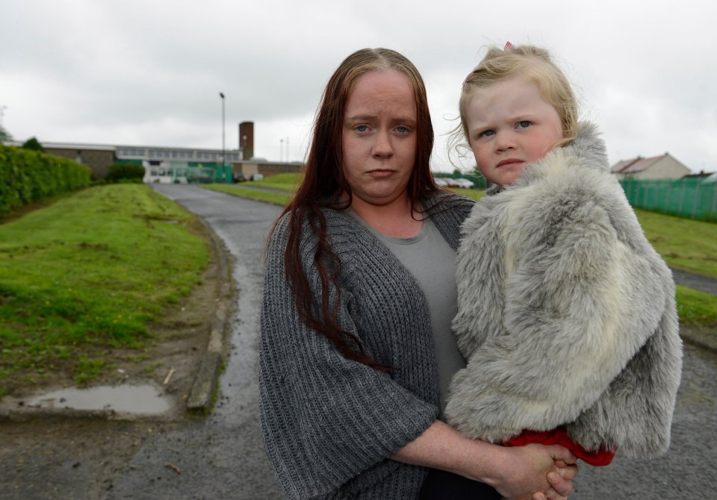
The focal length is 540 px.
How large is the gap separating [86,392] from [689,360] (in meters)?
6.11

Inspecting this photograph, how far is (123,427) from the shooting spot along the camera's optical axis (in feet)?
13.6

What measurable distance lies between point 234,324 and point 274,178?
5132cm

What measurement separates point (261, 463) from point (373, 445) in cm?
264

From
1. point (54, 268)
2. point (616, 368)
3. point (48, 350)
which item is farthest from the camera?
point (54, 268)

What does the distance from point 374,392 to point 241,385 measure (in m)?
3.90

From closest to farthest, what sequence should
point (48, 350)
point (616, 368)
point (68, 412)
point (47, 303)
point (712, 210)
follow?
point (616, 368), point (68, 412), point (48, 350), point (47, 303), point (712, 210)

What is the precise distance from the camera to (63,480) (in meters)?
3.46

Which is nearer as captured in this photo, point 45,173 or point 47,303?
point 47,303

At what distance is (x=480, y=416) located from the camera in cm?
145

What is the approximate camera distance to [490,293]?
1.54 metres

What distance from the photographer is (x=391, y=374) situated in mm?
1572

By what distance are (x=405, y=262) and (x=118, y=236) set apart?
1204 cm

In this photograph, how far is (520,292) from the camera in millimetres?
1413

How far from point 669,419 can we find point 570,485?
1.07 ft

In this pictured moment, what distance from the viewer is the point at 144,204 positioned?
2302cm

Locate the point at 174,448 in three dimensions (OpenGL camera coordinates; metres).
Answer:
(-1.33, -1.43, -3.89)

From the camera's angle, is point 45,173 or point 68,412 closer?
point 68,412

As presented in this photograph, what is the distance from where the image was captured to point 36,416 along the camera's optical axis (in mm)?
4207

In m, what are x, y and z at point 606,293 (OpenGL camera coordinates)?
(0.60, -0.10, -1.29)

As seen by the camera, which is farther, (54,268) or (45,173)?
(45,173)

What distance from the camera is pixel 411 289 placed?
161 centimetres

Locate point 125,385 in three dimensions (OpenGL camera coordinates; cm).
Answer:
(-209, -122, -484)
